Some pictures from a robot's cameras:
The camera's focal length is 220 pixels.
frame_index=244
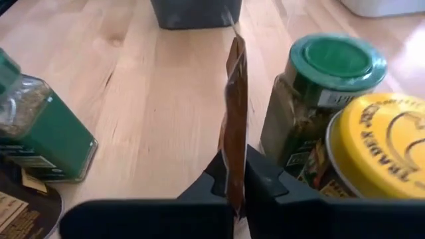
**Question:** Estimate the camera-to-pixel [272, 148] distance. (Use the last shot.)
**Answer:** 6.3 inches.

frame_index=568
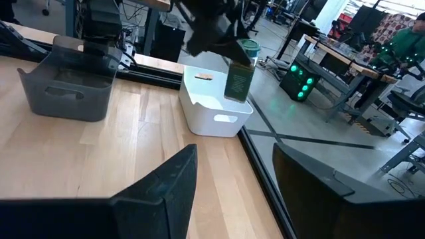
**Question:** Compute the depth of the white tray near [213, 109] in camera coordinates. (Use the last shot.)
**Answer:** 17.6 inches.

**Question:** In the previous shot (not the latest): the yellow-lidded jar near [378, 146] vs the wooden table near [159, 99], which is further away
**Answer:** The wooden table.

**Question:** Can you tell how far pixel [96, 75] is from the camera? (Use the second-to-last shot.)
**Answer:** 10.4 inches.

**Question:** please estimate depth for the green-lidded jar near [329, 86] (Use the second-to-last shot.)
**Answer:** 3.8 inches.

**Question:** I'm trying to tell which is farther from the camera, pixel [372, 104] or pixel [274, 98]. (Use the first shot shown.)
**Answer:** Pixel [274, 98].

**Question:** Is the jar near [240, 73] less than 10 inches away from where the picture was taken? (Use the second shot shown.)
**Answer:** Nope.

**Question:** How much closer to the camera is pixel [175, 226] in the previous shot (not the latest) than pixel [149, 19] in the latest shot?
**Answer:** 75.5 inches.

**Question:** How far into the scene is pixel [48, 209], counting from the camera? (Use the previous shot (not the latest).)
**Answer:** 6.1 inches.

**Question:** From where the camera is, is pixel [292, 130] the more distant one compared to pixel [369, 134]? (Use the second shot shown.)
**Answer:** Nope.

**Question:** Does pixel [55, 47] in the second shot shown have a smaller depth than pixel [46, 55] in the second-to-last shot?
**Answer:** Nope.

